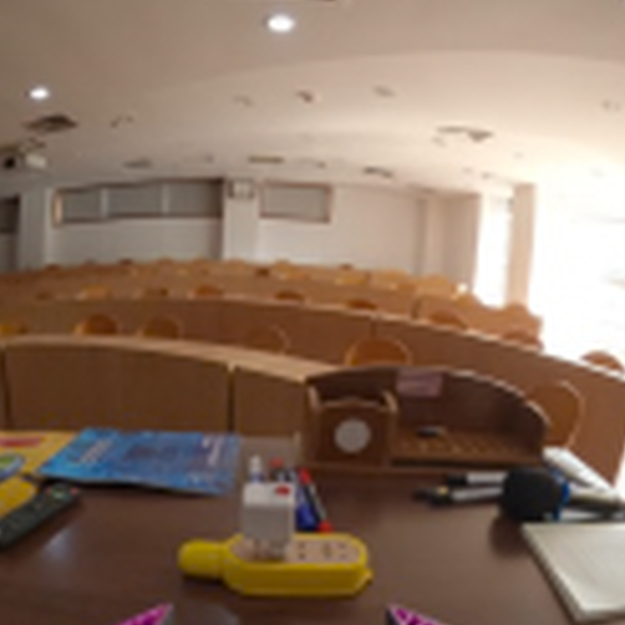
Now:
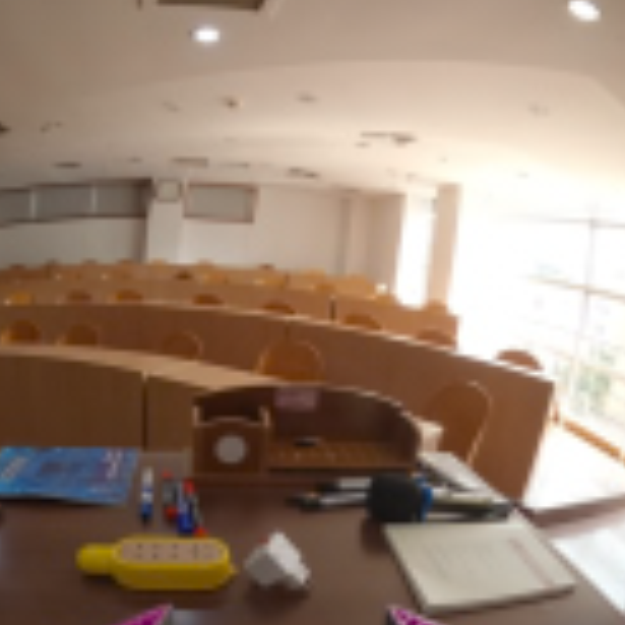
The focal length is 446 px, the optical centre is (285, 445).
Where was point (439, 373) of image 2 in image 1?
[530, 373]
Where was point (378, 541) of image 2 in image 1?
[515, 541]
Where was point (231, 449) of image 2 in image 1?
[352, 436]
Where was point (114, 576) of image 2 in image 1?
[224, 578]
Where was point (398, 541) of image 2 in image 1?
[540, 541]
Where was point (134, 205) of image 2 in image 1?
[208, 205]
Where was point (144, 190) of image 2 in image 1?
[219, 189]
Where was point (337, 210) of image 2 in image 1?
[413, 211]
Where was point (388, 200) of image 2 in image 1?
[464, 200]
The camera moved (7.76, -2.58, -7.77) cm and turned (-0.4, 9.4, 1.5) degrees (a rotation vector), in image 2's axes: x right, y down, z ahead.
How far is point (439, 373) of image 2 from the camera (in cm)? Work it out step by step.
Same point in image 1: (530, 373)
Lens distortion: too large to triangulate
Depth by eye ≈ 257.2 cm
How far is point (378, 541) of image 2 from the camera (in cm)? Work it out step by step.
Same point in image 1: (515, 541)
Lens distortion: too large to triangulate
Depth by eye ≈ 61.7 cm
